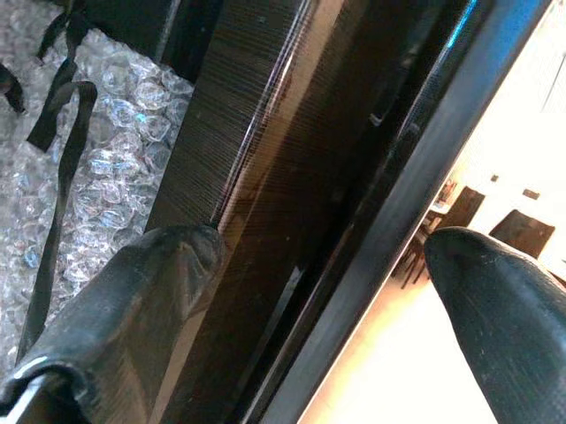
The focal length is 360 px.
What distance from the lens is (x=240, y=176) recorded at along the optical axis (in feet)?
0.325

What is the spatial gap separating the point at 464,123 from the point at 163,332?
0.098 m

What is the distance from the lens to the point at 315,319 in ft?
0.441

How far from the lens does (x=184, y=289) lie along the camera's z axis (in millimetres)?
79

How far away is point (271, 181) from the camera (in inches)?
4.20

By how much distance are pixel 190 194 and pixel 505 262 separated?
8.4 cm

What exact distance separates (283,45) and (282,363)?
0.393 ft

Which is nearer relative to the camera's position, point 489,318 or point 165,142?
point 489,318

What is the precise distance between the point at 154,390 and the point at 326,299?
0.075 metres

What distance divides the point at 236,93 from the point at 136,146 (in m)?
0.046

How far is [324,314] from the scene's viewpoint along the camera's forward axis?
0.131m

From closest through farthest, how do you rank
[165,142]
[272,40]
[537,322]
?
[537,322]
[272,40]
[165,142]

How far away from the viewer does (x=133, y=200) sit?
0.122m

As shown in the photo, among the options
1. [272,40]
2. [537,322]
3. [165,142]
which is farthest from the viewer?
[165,142]

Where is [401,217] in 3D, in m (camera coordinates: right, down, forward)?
(0.038, 0.003, 0.114)

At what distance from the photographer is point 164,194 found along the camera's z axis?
115mm

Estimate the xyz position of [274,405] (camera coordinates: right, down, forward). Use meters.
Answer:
(-0.004, 0.084, 0.149)

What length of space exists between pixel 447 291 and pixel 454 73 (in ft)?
0.205

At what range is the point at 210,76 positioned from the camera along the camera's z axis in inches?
4.04

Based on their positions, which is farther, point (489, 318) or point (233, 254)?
point (233, 254)

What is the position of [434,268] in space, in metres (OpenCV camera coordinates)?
(0.042, 0.017, 0.099)

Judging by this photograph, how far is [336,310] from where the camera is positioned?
0.130 meters

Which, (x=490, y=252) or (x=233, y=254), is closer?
(x=490, y=252)
